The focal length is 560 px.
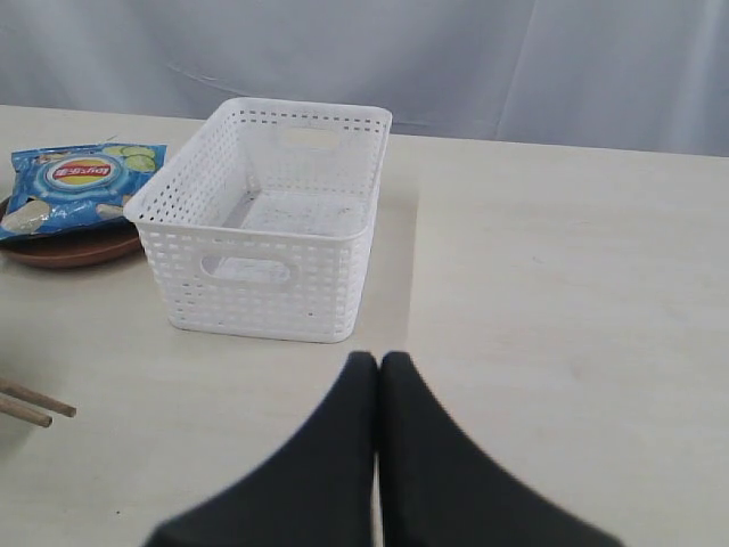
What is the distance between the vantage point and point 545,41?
0.911 m

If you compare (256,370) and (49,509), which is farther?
(256,370)

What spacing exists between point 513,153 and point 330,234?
267 mm

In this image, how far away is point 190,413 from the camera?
0.328 meters

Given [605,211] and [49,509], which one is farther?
[605,211]

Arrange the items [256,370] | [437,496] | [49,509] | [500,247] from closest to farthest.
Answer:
[437,496] → [49,509] → [256,370] → [500,247]

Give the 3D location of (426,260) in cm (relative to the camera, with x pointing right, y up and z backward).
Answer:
(5.2, -0.7, -46.0)

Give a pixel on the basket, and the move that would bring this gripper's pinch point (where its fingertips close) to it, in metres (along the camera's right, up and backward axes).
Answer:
(319,298), offset (-0.029, 0.005, -0.230)

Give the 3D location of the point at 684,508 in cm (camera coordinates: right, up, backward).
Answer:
(16.4, -13.1, -28.9)

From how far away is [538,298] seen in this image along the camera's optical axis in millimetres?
425

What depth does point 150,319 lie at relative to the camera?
1.285 feet

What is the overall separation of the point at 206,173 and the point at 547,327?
0.286 meters

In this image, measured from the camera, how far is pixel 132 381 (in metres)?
0.347

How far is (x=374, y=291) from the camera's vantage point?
425 mm

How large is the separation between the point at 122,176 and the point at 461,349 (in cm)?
31.3

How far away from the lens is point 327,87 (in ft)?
3.295

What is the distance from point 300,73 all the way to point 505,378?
77.6 centimetres

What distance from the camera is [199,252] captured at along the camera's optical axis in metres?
0.330
